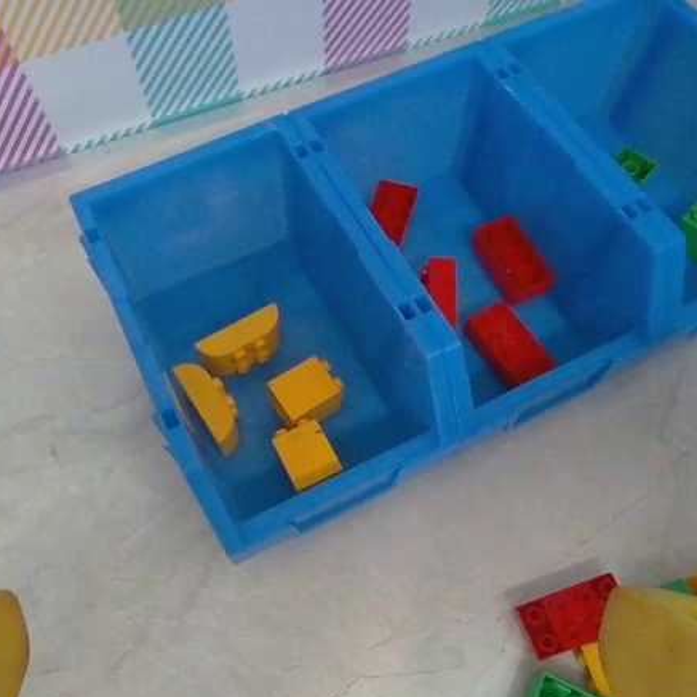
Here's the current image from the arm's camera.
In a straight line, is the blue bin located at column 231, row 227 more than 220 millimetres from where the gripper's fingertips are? yes
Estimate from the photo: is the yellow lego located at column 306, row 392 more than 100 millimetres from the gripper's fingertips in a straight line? yes
